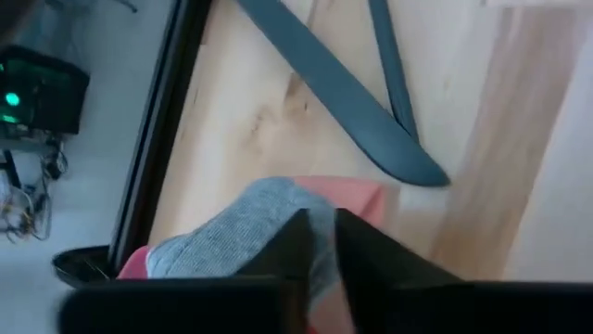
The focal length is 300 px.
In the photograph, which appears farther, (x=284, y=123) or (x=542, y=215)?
(x=284, y=123)

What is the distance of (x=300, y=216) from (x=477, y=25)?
12.0cm

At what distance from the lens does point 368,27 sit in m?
0.16

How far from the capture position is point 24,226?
2.64 m

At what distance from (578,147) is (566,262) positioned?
0.04m

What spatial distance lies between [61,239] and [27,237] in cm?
64.9

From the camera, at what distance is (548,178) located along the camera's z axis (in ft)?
0.38

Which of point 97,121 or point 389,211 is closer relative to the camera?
point 389,211

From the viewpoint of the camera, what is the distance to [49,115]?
217.5 cm

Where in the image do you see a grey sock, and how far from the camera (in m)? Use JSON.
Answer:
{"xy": [237, 227], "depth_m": 0.120}

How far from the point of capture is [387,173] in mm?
139

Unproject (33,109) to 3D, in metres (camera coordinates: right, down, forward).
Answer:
(-1.879, -0.433, 2.105)

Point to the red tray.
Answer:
(356, 194)

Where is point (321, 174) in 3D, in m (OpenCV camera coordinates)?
(0.012, 0.003, 0.168)

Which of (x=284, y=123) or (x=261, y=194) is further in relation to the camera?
(x=284, y=123)

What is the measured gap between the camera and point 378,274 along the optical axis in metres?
0.07

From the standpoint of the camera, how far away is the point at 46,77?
6.914 ft

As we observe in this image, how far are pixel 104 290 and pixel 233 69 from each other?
0.20 metres

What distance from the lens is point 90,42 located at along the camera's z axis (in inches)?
91.33
